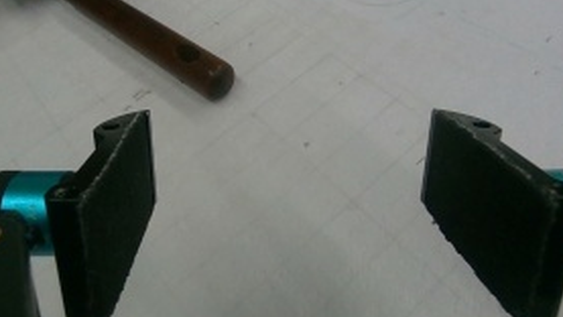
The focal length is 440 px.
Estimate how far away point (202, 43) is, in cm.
22.6
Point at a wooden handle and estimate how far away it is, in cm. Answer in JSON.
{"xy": [167, 47], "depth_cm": 20.5}
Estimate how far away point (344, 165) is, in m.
0.173
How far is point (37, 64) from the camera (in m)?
0.236
